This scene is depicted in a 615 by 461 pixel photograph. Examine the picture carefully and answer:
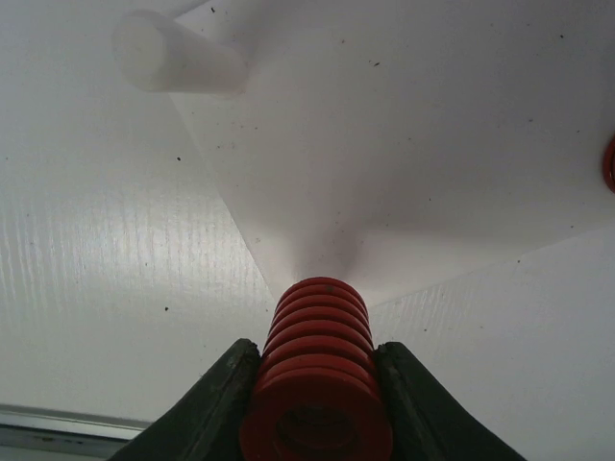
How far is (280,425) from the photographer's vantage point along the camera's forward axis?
0.083 metres

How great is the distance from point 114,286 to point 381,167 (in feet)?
0.394

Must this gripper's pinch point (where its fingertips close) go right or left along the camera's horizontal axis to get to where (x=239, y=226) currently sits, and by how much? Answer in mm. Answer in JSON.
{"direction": "left", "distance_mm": 27}

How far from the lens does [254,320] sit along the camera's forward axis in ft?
0.538

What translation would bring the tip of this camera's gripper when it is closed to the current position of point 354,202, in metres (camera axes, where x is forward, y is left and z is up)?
(0.043, -0.016, 0.044)

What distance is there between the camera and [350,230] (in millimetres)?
142

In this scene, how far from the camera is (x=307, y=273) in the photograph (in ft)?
0.489

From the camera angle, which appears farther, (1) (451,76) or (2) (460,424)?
(1) (451,76)

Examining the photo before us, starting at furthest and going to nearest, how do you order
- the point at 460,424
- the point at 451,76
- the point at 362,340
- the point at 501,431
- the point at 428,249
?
1. the point at 501,431
2. the point at 428,249
3. the point at 451,76
4. the point at 362,340
5. the point at 460,424

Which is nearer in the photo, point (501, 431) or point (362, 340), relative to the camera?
point (362, 340)

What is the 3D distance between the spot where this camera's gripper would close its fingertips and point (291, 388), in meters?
0.022

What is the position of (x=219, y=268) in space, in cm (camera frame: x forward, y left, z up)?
(15.5, 3.7, -1.5)

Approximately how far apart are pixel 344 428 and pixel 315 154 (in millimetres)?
87

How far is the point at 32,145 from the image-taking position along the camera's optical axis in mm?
139

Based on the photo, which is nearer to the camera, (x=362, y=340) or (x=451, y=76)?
(x=362, y=340)

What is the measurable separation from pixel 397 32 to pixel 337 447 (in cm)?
11.9

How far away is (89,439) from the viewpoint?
0.191 m

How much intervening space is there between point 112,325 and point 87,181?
0.065 m

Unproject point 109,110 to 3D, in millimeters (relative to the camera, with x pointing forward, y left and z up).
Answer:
(134, 72, 44)

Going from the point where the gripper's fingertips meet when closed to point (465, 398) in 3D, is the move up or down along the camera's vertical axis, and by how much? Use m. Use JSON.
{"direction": "down", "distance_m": 0.047}

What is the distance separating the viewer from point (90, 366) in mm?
174

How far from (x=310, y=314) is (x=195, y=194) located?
73 mm

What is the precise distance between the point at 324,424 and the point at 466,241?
93 millimetres

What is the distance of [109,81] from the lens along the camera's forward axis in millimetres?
131

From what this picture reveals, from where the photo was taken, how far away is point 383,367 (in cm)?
7.7

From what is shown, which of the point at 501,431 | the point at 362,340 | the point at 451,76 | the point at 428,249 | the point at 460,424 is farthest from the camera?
the point at 501,431

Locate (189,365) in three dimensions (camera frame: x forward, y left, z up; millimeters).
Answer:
(173, 55, -62)
